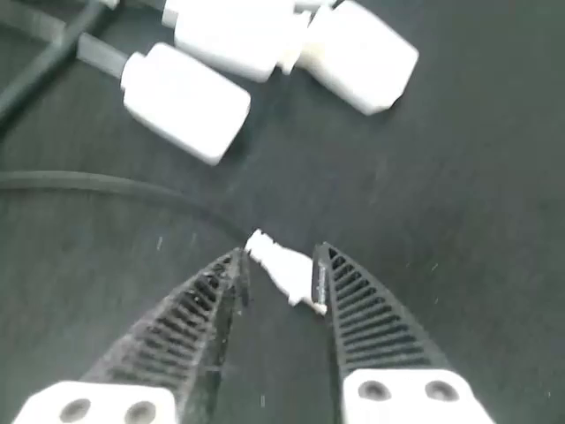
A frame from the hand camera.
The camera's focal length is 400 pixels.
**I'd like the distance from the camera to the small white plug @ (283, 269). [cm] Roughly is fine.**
Looks like 20 cm.

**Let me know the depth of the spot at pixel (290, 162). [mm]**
I'd estimate 202 mm.

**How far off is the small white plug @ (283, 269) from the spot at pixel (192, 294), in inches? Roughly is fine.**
Just about 4 in.

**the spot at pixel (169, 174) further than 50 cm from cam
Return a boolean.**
False

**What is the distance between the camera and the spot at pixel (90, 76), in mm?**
About 179 mm from the camera.

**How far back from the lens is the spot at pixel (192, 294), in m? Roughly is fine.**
The depth is 0.11 m.

